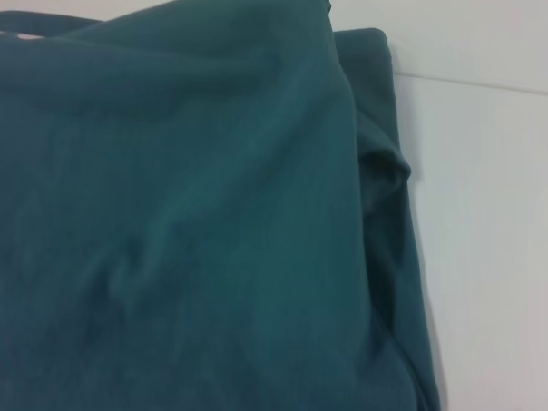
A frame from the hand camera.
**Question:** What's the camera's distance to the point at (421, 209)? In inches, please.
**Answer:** 9.8 inches.

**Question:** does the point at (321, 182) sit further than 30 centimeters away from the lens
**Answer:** No.

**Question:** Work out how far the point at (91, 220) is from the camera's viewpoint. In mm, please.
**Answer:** 219 millimeters.

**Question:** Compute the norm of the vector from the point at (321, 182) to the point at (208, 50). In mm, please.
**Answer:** 76 millimeters.

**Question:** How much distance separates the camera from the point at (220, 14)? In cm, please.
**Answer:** 23.4 centimeters.

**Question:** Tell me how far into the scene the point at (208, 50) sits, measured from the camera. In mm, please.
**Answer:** 233 millimeters.

